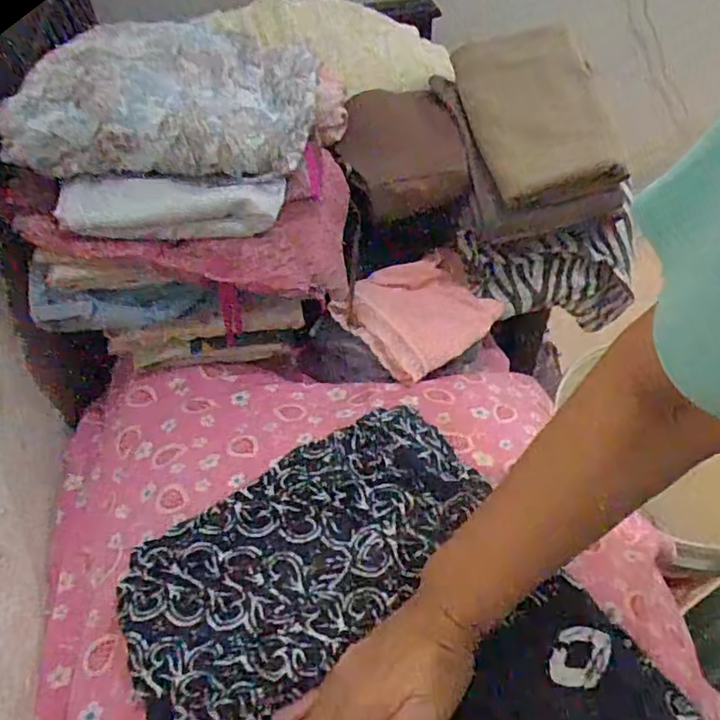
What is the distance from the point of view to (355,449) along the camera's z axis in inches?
18.88

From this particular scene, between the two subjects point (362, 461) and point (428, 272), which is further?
point (428, 272)

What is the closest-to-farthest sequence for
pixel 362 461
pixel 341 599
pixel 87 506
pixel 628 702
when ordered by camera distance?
pixel 628 702
pixel 341 599
pixel 362 461
pixel 87 506

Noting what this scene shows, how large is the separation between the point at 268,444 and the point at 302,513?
0.322ft

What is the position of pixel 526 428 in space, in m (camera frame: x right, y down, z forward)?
(0.153, 0.063, 0.559)

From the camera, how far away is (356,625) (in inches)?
15.60

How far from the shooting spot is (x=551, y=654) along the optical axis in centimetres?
36.6

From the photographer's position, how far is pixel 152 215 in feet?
1.68

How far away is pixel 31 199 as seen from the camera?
1.615 ft

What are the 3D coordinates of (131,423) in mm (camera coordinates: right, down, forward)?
(-220, 61, 582)

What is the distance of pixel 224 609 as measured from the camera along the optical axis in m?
0.43

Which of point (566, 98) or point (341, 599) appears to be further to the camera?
point (566, 98)

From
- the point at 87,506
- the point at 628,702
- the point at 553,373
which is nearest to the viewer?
the point at 628,702

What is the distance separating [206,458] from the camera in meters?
0.53

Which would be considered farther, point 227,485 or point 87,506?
point 87,506

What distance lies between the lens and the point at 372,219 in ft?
2.04

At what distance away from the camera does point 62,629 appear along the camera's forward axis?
20.69 inches

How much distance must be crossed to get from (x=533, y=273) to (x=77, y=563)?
1.767ft

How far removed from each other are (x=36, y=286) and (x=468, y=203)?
421mm

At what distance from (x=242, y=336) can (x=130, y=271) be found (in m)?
0.13

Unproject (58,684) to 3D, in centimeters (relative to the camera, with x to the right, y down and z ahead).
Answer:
(-24.8, 26.7, 50.2)

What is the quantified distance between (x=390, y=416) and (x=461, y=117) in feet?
1.05

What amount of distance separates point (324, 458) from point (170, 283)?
210 mm
